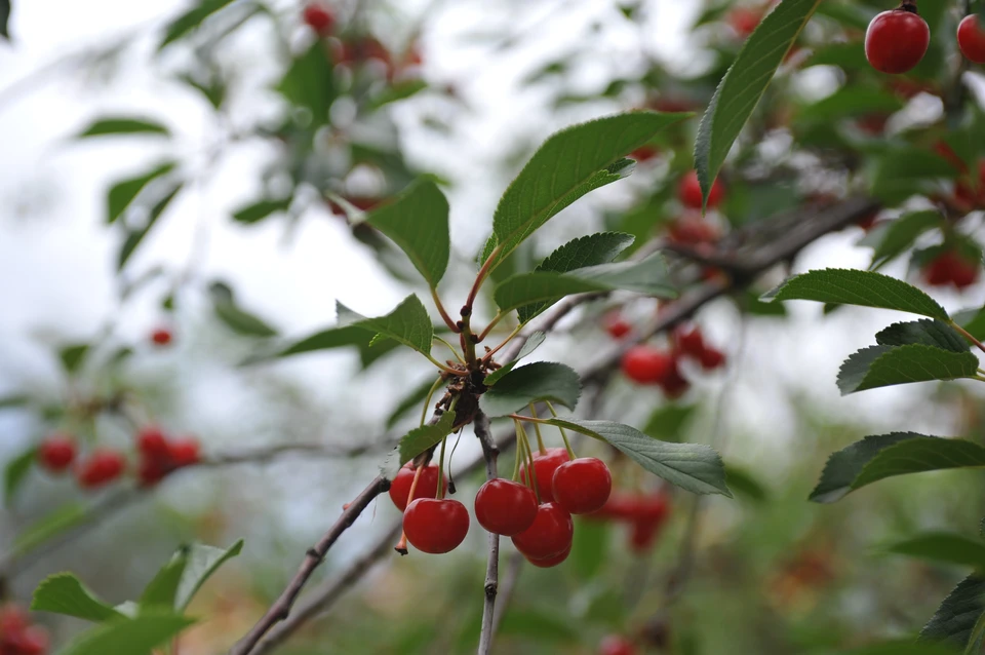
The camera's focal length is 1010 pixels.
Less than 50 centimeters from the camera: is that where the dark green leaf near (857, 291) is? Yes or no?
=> yes
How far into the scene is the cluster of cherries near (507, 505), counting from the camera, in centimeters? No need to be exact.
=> 29 centimeters.
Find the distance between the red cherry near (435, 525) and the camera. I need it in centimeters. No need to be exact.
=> About 30 centimeters from the camera.
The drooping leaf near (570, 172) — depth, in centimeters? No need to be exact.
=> About 27 centimeters from the camera.
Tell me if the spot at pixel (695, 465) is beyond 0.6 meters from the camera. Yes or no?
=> no
